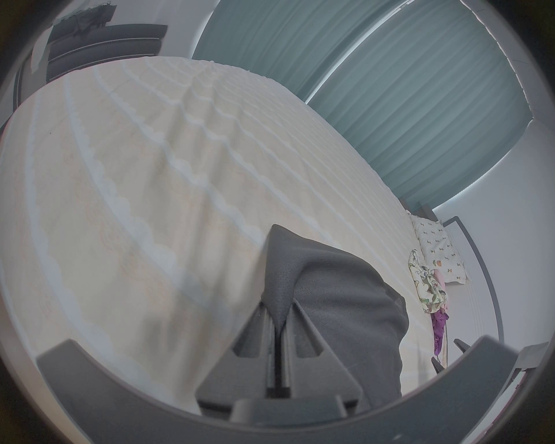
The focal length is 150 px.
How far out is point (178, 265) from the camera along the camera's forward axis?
97 mm

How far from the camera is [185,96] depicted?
19.7 centimetres

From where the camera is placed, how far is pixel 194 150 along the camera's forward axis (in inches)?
6.12

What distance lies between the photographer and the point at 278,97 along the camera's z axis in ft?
1.81

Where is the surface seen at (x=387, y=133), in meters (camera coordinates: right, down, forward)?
(1.024, -0.825, 1.061)

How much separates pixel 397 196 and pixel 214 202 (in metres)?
1.90

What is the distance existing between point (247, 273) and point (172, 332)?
0.242ft

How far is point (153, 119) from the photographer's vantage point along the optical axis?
5.48 inches

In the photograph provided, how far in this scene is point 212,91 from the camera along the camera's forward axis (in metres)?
0.26

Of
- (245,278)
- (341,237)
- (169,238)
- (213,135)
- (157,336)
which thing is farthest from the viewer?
(341,237)

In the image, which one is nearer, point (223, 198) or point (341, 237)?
point (223, 198)

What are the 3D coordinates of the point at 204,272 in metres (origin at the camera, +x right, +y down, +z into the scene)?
(-0.056, 0.039, 0.106)

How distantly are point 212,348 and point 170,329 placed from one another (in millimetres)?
31

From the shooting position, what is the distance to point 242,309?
10.7 centimetres

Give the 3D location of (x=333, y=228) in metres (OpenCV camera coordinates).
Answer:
(0.092, 0.010, 0.238)

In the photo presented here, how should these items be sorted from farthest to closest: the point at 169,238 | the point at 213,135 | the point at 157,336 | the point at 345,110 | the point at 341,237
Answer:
the point at 345,110 > the point at 341,237 > the point at 213,135 > the point at 169,238 > the point at 157,336

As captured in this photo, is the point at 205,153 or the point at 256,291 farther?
the point at 205,153

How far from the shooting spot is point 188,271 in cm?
9.9

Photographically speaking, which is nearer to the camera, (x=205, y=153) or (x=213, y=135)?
(x=205, y=153)

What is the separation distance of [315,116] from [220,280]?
1.03m

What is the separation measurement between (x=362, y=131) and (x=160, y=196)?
160.9 centimetres

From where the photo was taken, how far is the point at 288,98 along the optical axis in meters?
0.69

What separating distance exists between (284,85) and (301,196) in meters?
1.54
